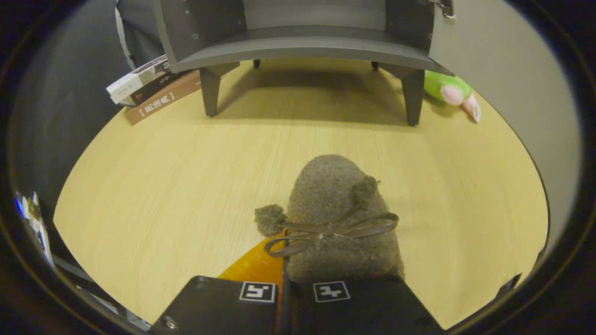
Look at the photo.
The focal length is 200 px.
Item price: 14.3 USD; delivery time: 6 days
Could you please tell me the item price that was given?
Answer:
14.3 USD
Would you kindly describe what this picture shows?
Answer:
A gripper with two black-and-white markers is close to a fuzzy grey-brown object with a brown bow on a light wooden surface, with a dark grey piece of furniture on legs, some boxes or books and a green and pink item behind it.
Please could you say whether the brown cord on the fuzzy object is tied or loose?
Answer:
Tied in a bow
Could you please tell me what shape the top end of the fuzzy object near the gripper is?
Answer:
Rounded, like a dome
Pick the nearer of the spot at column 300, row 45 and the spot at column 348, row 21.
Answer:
The spot at column 300, row 45, by the look of it.
